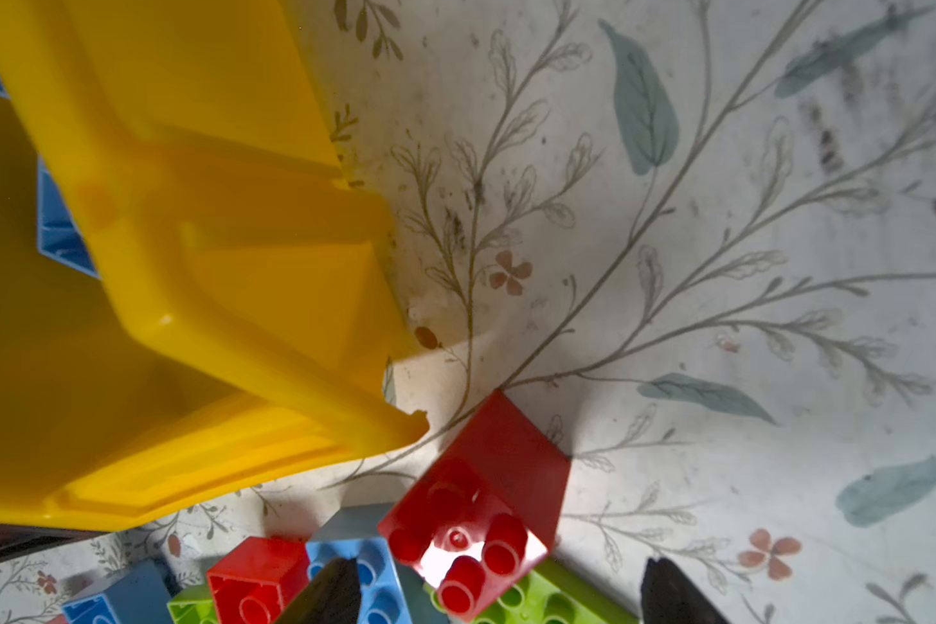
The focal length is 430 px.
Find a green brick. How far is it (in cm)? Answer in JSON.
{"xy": [191, 608], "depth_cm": 18.1}
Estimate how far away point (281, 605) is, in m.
0.14
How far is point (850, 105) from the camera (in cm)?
9.7
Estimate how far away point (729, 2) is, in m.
0.10
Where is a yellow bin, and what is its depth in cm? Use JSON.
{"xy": [67, 427], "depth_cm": 13.7}
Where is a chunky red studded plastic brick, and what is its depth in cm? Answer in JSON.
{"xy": [470, 528], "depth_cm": 9.8}
